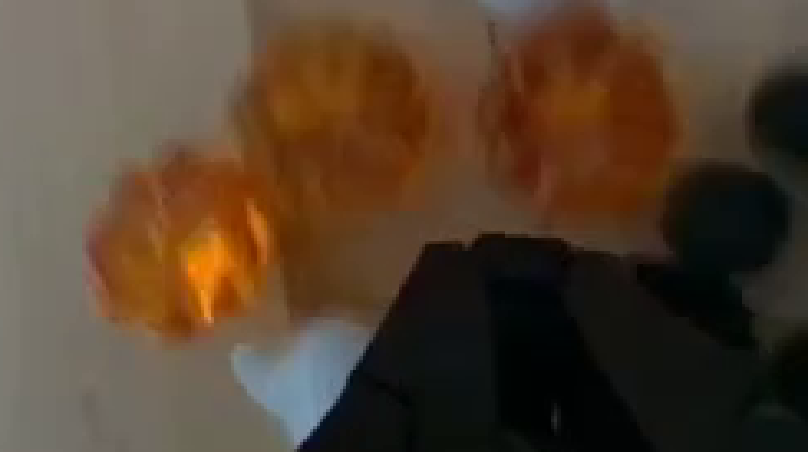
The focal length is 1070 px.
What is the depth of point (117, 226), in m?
0.130
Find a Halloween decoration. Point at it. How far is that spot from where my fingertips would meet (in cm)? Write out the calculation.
Where the fingertips would meet: pixel (583, 315), depth ≈ 11.0 cm
Halloween decoration: pixel (575, 110), depth ≈ 11.8 cm
Ahead = object depth − fingertip depth = 11.8 − 11.0 = 0.8 cm
Right of the fingertips ≈ 0.0 cm
Down from the fingertips ≈ -2.1 cm
Distance = √(ahead² + right² + down²) = √(0.8² + 0.0² + (-2.1)²) = 2.2 cm
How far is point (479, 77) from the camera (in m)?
0.130
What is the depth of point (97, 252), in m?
0.129
